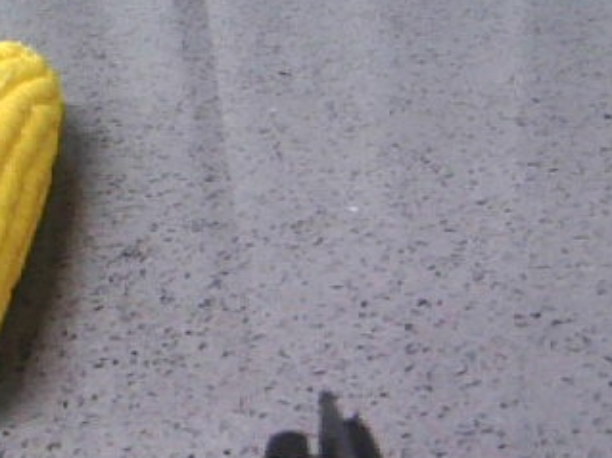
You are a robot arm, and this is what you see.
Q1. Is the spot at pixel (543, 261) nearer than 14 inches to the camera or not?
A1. yes

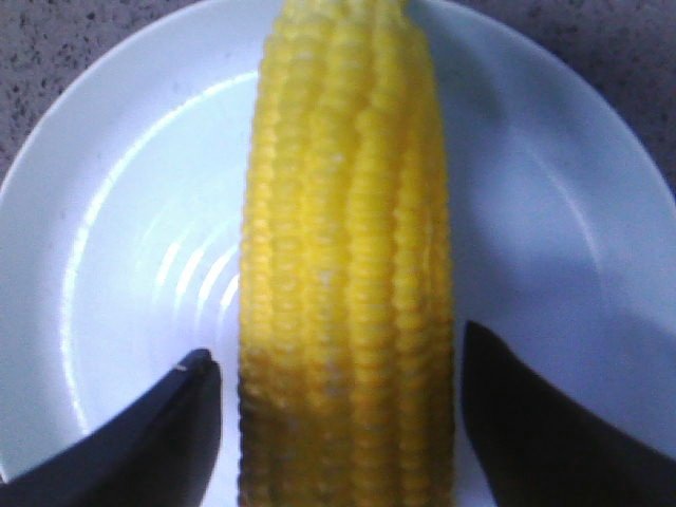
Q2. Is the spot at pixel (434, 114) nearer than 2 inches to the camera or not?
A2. no

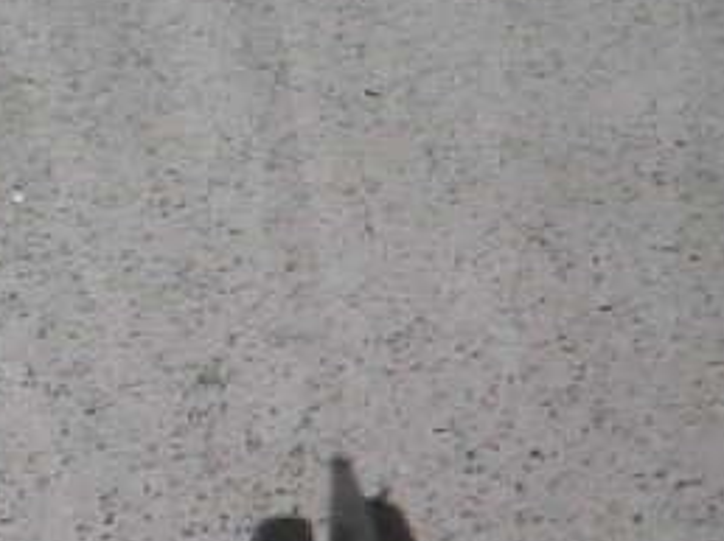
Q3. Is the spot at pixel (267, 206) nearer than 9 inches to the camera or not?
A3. no

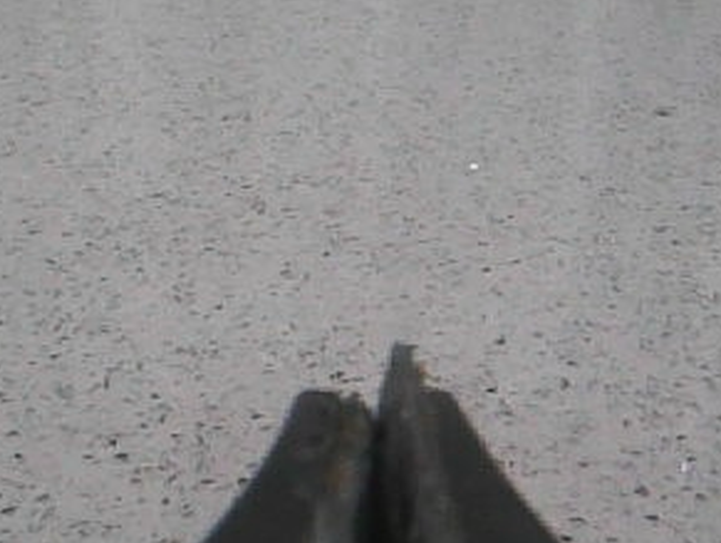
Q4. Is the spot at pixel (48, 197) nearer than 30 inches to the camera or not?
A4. yes

